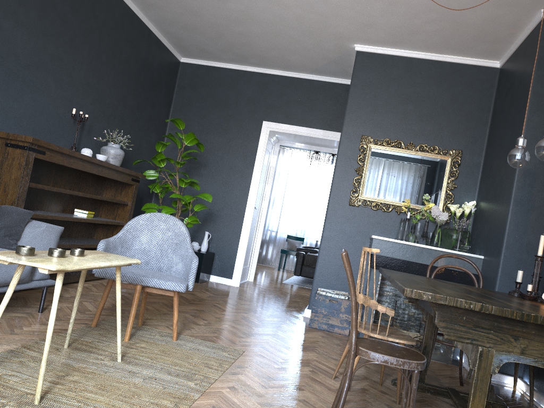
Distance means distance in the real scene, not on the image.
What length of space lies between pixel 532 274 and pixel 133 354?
3034mm

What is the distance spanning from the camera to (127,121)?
5.59 m

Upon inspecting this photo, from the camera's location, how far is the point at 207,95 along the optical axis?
662 centimetres

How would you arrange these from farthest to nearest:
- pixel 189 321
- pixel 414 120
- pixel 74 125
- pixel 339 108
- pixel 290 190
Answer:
pixel 290 190
pixel 339 108
pixel 414 120
pixel 74 125
pixel 189 321

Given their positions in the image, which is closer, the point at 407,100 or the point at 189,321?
the point at 189,321

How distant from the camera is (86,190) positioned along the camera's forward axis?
16.2ft

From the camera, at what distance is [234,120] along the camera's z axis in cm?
653

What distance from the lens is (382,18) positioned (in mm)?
4460

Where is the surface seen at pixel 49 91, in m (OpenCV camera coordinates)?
(-1.97, -1.06, 4.16)

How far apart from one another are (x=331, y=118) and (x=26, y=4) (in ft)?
12.4

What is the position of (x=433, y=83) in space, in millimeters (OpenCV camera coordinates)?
(1721, -1360, 5010)

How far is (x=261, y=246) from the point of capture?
10997mm

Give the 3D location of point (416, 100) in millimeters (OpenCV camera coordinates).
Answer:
(1545, -1189, 5026)

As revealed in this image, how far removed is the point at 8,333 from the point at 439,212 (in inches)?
145

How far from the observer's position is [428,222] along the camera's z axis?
484 cm

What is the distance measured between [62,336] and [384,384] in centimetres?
200

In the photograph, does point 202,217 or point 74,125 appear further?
point 202,217

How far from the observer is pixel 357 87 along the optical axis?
514 centimetres

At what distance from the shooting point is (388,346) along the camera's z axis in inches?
89.5

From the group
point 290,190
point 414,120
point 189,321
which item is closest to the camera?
point 189,321

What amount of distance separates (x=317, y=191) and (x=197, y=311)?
695cm

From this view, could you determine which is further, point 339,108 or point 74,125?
point 339,108

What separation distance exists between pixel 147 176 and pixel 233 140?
1.48 meters
